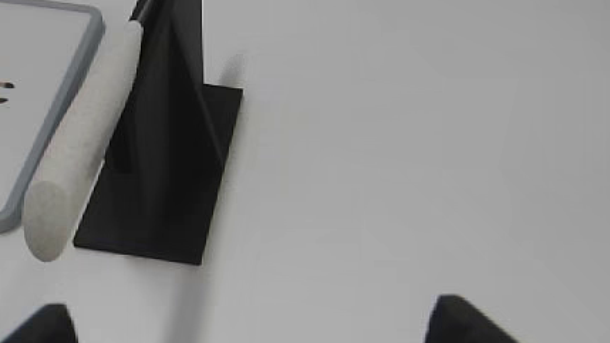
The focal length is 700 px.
Q1. Compared to 4 cm, is the handle at (68, 167) wider?
A1. No.

Q2. For the handle at (68, 167) and the black stand at (151, 205), whose distance to the camera is larger?
A2. The black stand.

